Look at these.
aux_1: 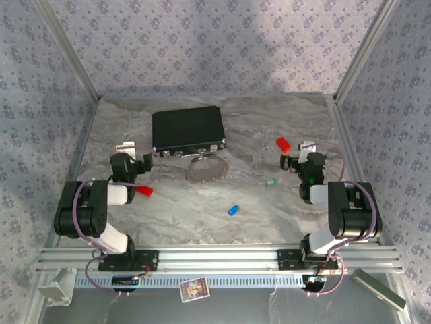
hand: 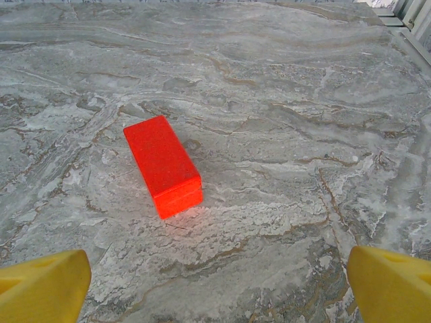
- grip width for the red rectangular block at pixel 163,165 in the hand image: 3.0 cm
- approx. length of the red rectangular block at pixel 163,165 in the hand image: 6.5 cm
